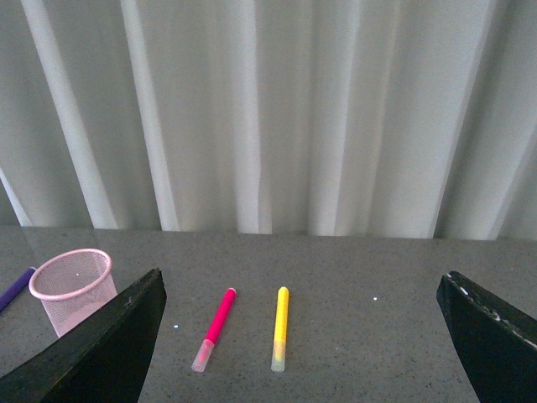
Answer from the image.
lateral delta fingertips to the pink pen
Answer in centimetres. Leave out the unit. Use signs: + is left. -> 8.1
how far forward along the tool axis is the pink pen relative to the finger tips
Answer in centimetres. Leave out the unit. -> 21.5
